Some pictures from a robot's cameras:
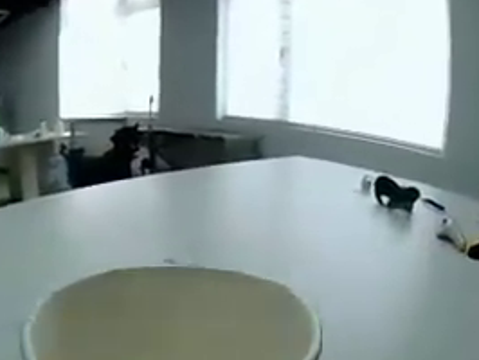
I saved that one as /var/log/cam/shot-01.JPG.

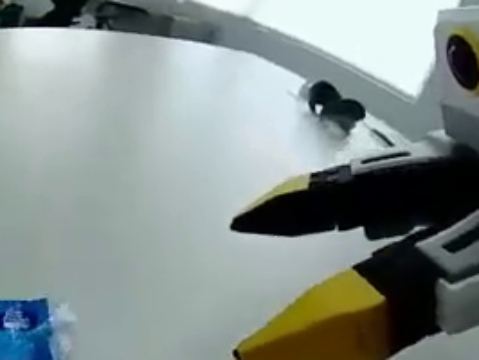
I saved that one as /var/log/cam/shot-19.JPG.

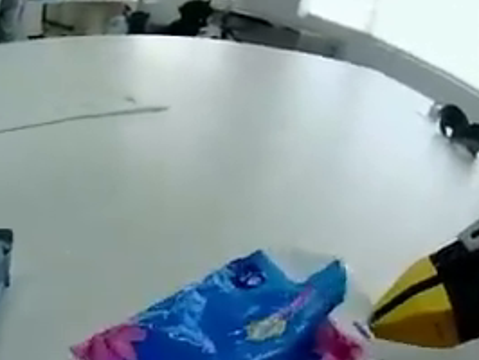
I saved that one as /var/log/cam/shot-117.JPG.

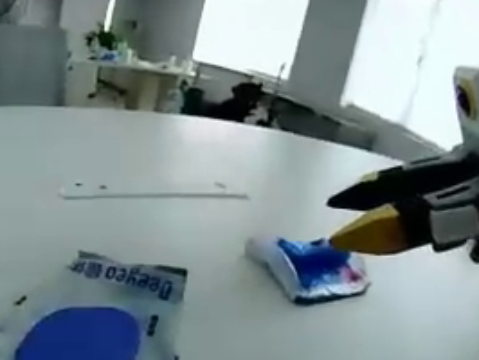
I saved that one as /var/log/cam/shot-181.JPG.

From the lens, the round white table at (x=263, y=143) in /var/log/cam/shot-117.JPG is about 0.4 metres away.
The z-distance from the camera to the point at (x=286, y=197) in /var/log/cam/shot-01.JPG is 1.1 metres.
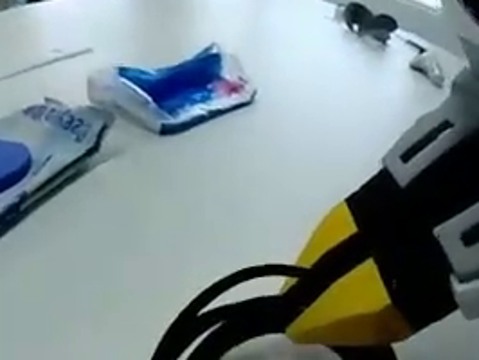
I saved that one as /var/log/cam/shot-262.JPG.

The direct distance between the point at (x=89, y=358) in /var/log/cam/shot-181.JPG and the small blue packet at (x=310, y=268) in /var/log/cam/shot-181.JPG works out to 0.3 metres.
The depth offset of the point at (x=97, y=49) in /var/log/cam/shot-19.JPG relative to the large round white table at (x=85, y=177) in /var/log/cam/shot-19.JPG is 0.5 metres.
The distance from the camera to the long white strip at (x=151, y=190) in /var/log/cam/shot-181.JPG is 0.5 metres.
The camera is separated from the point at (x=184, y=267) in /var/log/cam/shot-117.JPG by 0.2 metres.
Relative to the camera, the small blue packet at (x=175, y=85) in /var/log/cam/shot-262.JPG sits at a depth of 0.3 metres.
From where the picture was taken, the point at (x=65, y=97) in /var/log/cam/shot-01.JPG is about 4.1 metres away.
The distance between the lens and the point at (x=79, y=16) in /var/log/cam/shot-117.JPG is 3.8 metres.
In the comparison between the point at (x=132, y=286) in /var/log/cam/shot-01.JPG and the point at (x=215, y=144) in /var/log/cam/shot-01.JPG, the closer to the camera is the point at (x=132, y=286) in /var/log/cam/shot-01.JPG.
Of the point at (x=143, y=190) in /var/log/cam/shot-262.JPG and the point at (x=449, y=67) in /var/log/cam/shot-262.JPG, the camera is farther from the point at (x=449, y=67) in /var/log/cam/shot-262.JPG.
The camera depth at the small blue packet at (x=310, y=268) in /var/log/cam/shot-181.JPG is 0.4 metres.
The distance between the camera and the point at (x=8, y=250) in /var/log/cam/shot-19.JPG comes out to 0.2 metres.
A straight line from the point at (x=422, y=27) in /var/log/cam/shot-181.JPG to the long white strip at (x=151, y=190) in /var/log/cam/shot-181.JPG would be 2.7 metres long.
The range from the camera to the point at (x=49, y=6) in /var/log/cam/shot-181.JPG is 5.1 metres.
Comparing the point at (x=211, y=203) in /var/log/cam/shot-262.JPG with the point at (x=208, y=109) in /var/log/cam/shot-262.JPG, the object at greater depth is the point at (x=208, y=109) in /var/log/cam/shot-262.JPG.
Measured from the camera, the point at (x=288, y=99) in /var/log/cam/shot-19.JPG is 1.0 metres away.
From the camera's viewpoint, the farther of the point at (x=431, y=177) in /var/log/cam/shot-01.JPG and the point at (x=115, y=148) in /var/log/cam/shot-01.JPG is the point at (x=115, y=148) in /var/log/cam/shot-01.JPG.
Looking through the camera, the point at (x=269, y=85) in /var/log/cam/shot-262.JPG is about 0.4 metres away.
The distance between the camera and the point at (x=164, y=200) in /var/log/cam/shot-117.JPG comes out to 0.3 metres.
